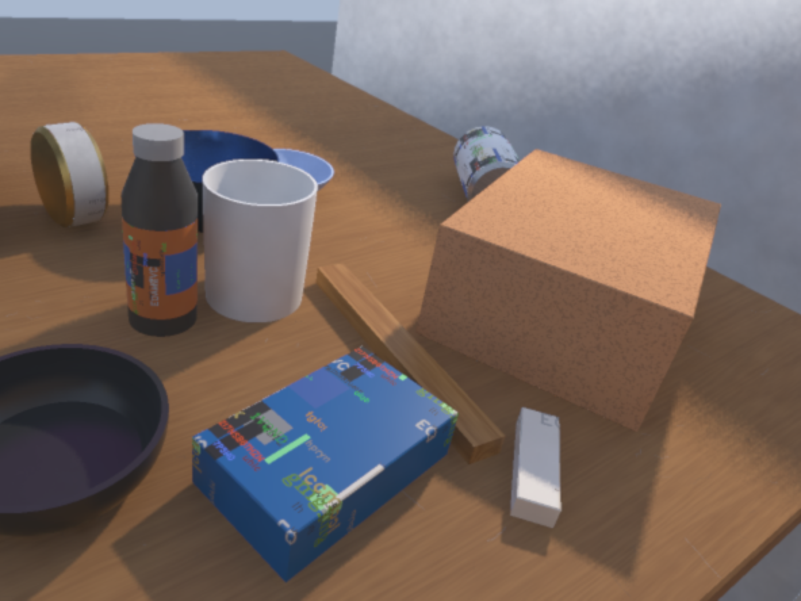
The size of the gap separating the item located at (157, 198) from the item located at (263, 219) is 0.9 centimeters.
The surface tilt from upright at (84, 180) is 16 deg.
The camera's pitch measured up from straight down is 58 deg.
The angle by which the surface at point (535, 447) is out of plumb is 90 deg.
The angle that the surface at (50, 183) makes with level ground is 90 deg.
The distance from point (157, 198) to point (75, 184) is 15.5 centimeters.
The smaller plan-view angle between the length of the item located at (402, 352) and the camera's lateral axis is 58 deg.
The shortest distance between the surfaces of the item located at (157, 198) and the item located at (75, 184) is 10.3 centimeters.
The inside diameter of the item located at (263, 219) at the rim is 7.6 centimeters.
